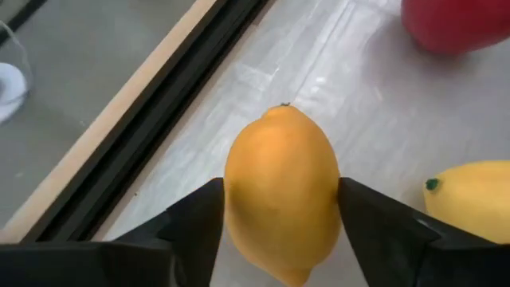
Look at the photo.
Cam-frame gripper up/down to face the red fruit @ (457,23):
up
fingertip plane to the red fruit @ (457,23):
2 inches
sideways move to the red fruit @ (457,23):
4 inches right
